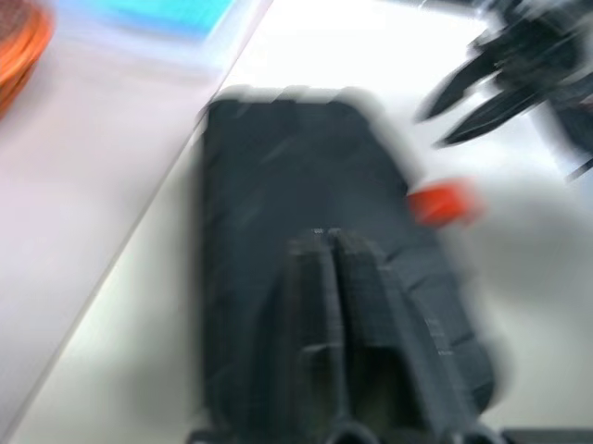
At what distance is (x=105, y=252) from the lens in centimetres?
23.5

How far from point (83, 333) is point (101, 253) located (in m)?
0.052

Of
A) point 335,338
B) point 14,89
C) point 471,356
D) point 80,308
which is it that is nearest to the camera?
point 335,338

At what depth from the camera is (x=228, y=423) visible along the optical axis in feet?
0.430

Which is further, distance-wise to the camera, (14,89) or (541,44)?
(14,89)

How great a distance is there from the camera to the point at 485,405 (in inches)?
6.38

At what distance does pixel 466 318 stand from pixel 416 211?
0.068 meters

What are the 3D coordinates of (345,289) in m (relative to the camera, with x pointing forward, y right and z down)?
(0.068, 0.009, 0.013)

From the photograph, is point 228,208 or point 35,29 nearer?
point 228,208

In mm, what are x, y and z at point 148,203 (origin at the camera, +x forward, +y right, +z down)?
(263, -107, -15)

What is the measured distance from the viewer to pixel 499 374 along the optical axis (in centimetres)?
16.9

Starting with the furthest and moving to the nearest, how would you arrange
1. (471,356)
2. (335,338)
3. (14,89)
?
(14,89) → (471,356) → (335,338)

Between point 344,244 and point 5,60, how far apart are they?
307mm

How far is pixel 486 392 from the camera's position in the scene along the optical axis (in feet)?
0.533

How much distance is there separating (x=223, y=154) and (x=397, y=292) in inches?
6.70

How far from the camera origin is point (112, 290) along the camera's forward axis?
0.221 m

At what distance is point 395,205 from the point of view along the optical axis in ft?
0.709

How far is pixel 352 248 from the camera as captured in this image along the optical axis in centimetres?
7.7

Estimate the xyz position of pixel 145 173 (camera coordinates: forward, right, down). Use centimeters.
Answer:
(27.7, -11.5, -3.8)

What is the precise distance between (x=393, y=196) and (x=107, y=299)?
0.183 m

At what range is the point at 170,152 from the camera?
29.3 cm

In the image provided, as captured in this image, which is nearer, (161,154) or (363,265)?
(363,265)

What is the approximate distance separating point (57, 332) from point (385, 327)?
0.690 feet
